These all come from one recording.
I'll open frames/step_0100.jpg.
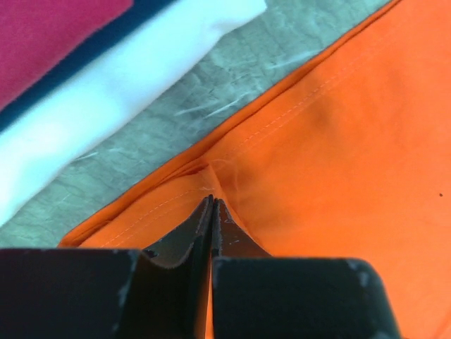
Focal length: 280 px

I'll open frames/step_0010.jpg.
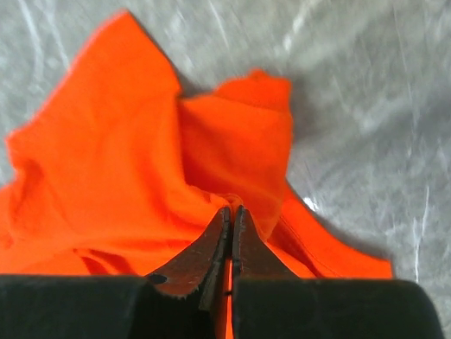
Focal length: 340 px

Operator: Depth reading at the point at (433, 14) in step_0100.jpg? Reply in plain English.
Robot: About 15.2 cm from the camera.
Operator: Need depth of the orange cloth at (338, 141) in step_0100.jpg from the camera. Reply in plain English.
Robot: 18.1 cm or so.
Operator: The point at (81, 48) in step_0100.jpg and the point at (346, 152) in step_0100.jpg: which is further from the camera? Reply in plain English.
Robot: The point at (346, 152) in step_0100.jpg.
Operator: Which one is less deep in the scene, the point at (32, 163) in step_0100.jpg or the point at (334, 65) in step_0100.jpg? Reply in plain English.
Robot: The point at (32, 163) in step_0100.jpg, by the look of it.
